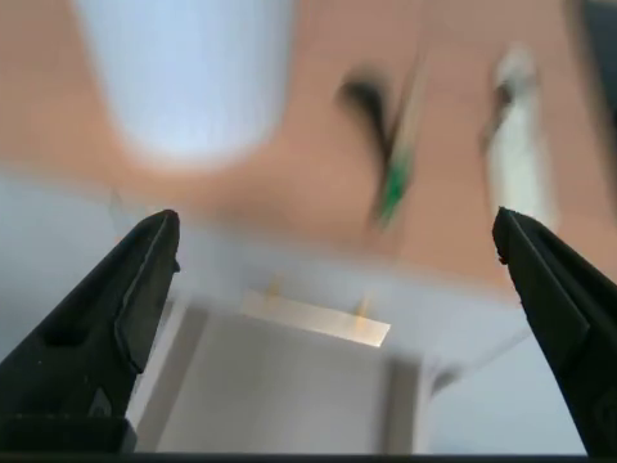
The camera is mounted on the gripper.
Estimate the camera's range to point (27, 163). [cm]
33.6 centimeters or so.
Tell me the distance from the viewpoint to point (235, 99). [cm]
I'd say 30.8 centimeters.
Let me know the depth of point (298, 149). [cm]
Approximately 37.7 centimeters.
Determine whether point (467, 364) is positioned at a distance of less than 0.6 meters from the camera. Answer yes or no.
yes
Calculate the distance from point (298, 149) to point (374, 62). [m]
That's roughly 0.172 meters.
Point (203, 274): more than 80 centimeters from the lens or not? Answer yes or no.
no
